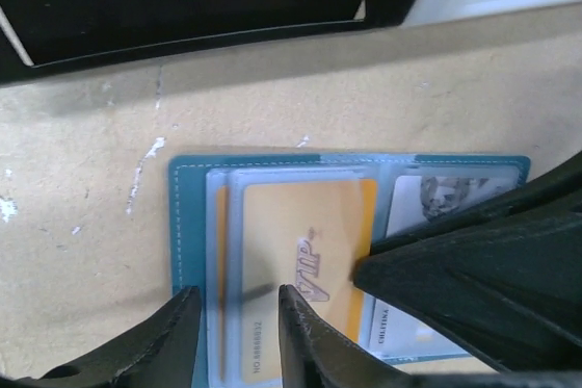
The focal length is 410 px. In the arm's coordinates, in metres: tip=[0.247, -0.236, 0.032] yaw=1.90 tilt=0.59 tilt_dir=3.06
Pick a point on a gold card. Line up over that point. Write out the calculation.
Gold card: pixel (297, 234)
Spot straight below the gripper: (229, 276)
Gap right in the picture ~ 0.028 m
Gap up in the picture ~ 0.016 m
Picture right, in the arm's axes = (cos(yaw), sin(yaw)) = (cos(1.90), sin(1.90)) = (-0.323, 0.946)
Picture up, in the arm's axes = (-sin(yaw), cos(yaw)) = (-0.946, -0.323)
Move = gap right * picture right + gap up * picture up = 0.028 * (-0.323, 0.946) + 0.016 * (-0.946, -0.323) = (-0.024, 0.021) m
New position = tip + move = (0.247, -0.236) + (-0.024, 0.021) = (0.223, -0.215) m
Distance to move = sqrt((-0.024)**2 + 0.021**2) = 0.032 m
Lined up before moving (within 0.02 m)? 0.032 >= 0.02, so no
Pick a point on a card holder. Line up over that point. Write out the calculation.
Card holder: pixel (188, 234)
Spot straight below the gripper: (229, 276)
Gap right in the picture ~ -0.016 m
Gap up in the picture ~ 0.019 m
Picture right, in the arm's axes = (cos(yaw), sin(yaw)) = (cos(1.90), sin(1.90)) = (-0.323, 0.946)
Picture up, in the arm's axes = (-sin(yaw), cos(yaw)) = (-0.946, -0.323)
Move = gap right * picture right + gap up * picture up = -0.016 * (-0.323, 0.946) + 0.019 * (-0.946, -0.323) = (-0.013, -0.021) m
New position = tip + move = (0.247, -0.236) + (-0.013, -0.021) = (0.234, -0.257) m
Distance to move = sqrt((-0.013)**2 + (-0.021)**2) = 0.025 m
Lined up before moving (within 0.02 m)? 0.025 >= 0.02, so no
